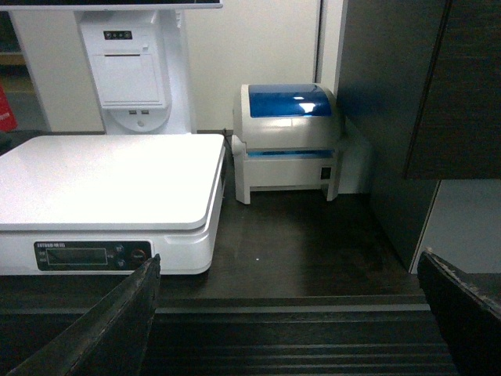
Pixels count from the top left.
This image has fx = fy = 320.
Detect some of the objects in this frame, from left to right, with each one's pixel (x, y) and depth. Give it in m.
- white wall-mounted device: [137, 66]; 0.554 m
- white label printer: [284, 137]; 0.480 m
- dark wood cabinet: [421, 80]; 0.237 m

